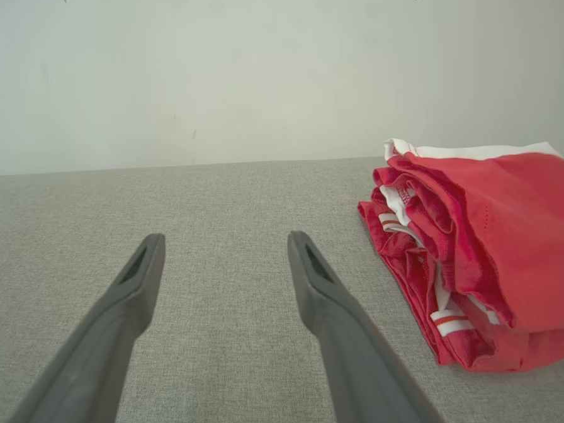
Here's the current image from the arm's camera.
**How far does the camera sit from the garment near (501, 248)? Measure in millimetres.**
185 mm

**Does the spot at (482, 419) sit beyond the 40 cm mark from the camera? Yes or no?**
no

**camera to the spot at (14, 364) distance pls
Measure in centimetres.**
18.1 cm

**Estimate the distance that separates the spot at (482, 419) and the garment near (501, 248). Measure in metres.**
0.097 m

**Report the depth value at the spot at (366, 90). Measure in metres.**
0.603 m

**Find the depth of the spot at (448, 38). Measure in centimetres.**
57.0 cm

